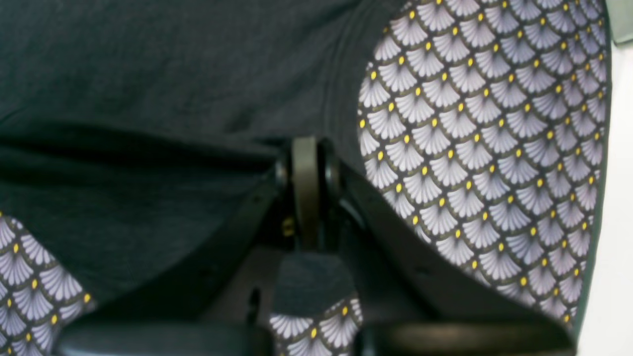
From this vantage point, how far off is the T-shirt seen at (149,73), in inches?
7.4 in
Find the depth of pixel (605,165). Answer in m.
0.243 m
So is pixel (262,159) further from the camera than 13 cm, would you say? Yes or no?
Yes
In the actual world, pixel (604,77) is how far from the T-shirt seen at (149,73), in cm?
38.6 cm
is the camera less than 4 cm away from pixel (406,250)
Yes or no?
No
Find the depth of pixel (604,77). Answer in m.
0.245 m
